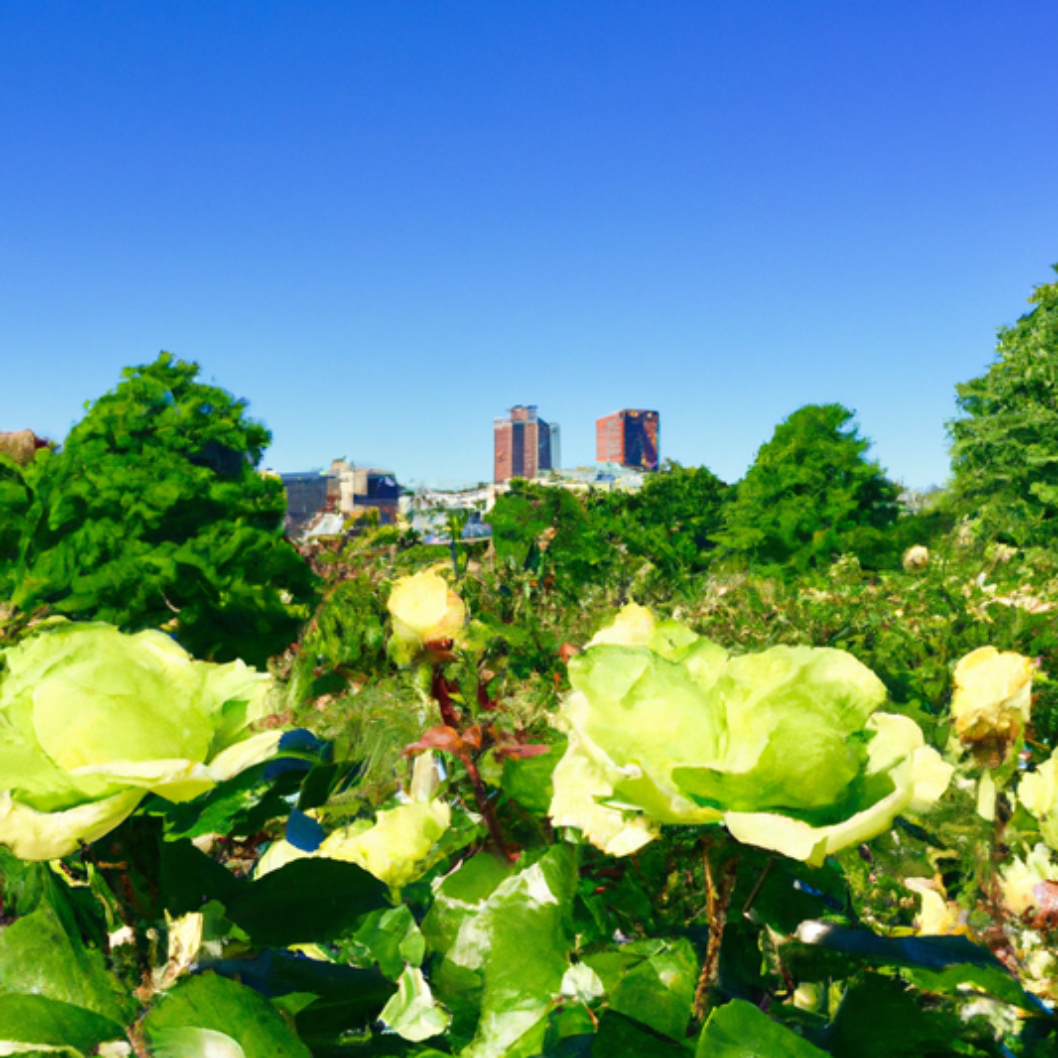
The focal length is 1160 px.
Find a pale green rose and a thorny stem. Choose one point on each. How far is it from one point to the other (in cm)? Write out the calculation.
Pale green rose: pixel (733, 743), depth ~ 33.9 cm
Thorny stem: pixel (469, 765), depth ~ 40.5 cm
Difference across the image ~ 8.3 cm
Depth difference = 40.5 - 33.9 = 6.6 cm
Distance = sqrt(difference across the image**2 + depth difference**2) = sqrt(8.3**2 + 6.6**2) = 10.6 cm
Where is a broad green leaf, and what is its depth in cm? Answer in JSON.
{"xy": [925, 959], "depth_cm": 34.0}
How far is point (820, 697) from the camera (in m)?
0.339
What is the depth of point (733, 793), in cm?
33.5
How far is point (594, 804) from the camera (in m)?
0.345
